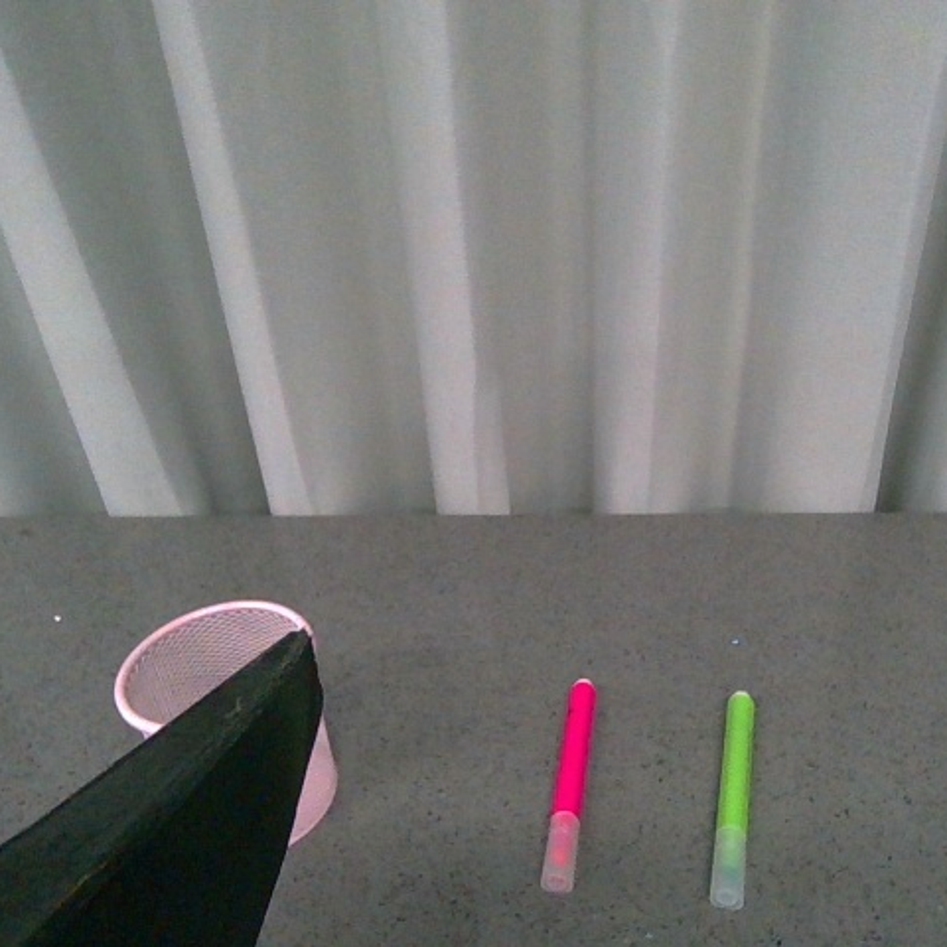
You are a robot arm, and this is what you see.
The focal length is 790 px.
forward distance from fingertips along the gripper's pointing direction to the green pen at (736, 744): 23 cm
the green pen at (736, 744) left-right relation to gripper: Right
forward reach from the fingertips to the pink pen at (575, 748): 23 cm
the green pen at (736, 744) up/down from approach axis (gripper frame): Down: 28 cm
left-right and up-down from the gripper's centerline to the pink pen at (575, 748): Left: 0 cm; down: 28 cm
